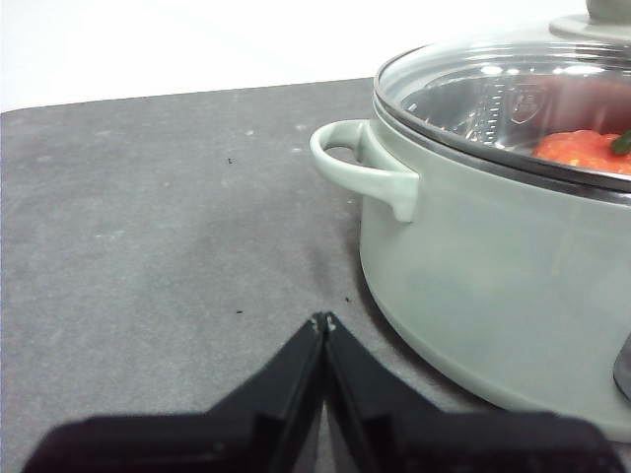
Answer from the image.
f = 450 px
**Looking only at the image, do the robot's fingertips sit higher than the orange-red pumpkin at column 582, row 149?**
No.

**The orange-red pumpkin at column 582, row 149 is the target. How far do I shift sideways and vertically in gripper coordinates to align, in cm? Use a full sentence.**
The in-plane displacement from the gripper axis to the orange-red pumpkin at column 582, row 149 amounts to 14.5 centimeters right and 3.0 centimeters up.

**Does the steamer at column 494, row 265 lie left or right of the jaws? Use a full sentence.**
The lateral correction needed for the steamer at column 494, row 265 is to the right.

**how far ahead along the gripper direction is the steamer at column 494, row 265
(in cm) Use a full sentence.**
For the fingertips to be even with the steamer at column 494, row 265, the arm must advance 5.0 centimeters.

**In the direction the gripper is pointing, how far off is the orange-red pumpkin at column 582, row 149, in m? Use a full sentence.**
The remaining forward travel before the fingers are even with the orange-red pumpkin at column 582, row 149 is 0.139 meters.

